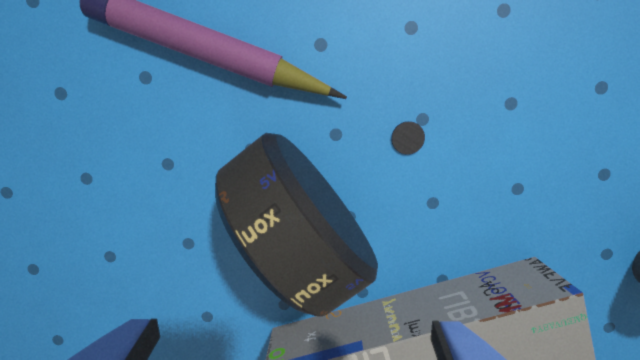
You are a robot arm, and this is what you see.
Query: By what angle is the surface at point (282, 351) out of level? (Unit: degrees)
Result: 90 degrees
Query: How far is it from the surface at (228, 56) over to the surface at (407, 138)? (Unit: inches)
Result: 4.1 inches
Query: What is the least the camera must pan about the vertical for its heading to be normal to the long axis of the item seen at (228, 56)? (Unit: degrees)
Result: 20 degrees
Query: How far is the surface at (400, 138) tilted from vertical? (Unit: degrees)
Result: 90 degrees
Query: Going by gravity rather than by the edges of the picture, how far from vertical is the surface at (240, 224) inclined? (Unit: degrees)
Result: 61 degrees
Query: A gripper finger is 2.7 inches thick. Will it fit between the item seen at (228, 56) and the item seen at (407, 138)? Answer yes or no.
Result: No
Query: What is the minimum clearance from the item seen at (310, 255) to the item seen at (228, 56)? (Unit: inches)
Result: 1.1 inches
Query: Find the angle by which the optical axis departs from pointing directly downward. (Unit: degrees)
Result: 12 degrees
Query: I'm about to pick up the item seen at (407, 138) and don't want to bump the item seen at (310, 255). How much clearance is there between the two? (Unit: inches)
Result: 1.6 inches
